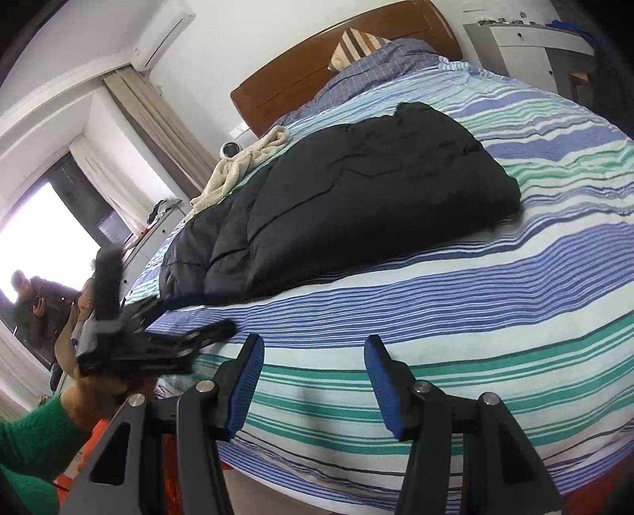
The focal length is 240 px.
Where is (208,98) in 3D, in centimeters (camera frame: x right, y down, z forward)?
(-102.2, -170.0, 174.3)

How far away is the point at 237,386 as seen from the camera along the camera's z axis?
0.260ft

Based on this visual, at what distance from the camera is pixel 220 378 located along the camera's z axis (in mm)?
83

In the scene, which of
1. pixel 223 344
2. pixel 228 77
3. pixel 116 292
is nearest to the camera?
pixel 116 292

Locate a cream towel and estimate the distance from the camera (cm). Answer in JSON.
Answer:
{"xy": [241, 166], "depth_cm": 90.5}

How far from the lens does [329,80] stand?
1.353m

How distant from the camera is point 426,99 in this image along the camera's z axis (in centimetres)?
47.0

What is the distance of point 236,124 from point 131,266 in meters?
1.647

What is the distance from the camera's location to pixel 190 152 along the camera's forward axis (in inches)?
82.14

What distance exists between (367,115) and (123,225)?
9.922 ft

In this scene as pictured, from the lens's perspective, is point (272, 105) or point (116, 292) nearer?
point (116, 292)

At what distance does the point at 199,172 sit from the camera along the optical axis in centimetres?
218.4

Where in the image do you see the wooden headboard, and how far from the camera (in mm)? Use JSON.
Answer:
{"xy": [296, 73], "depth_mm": 1367}

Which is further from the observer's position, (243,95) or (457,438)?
(243,95)

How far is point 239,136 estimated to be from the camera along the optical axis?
2032mm

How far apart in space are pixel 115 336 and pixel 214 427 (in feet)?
0.541

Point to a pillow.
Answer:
[356,43]

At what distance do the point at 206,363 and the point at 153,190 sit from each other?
272.9 cm

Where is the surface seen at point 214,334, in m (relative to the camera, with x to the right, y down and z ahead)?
(-0.092, 0.058, 0.210)

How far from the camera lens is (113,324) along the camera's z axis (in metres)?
0.154

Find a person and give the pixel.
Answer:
[35, 300]
